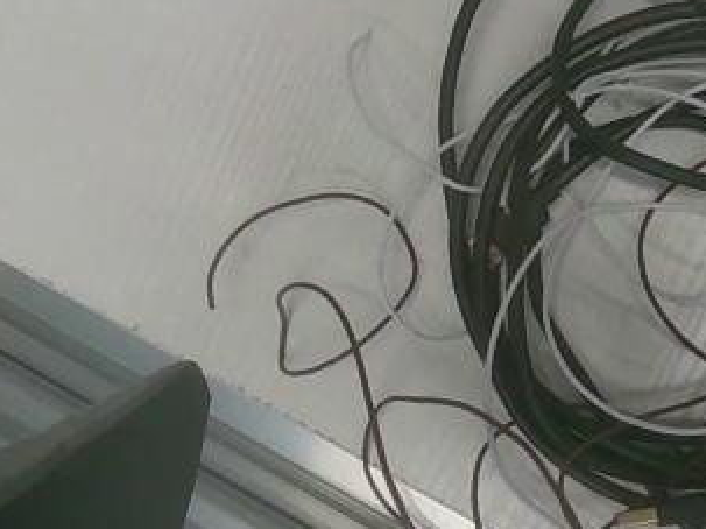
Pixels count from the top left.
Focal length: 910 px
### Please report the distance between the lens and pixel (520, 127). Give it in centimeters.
29.2 cm

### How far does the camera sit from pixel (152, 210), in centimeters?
33.9 cm

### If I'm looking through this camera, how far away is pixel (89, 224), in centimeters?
34.5 cm

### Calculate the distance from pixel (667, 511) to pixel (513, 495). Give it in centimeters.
5.5 cm

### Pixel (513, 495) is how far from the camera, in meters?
0.306 m

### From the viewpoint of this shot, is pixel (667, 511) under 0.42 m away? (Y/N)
Y

